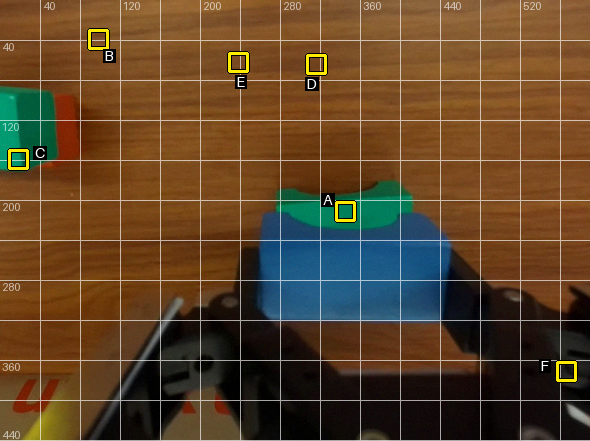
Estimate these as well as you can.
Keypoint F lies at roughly 0.119 m from the camera.
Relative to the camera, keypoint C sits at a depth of 0.170 m.
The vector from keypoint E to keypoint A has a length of 0.099 m.
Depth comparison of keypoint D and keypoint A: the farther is keypoint D.
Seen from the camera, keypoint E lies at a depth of 0.218 m.
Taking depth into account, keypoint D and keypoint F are 0.163 m apart.
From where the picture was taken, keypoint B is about 0.213 m away.
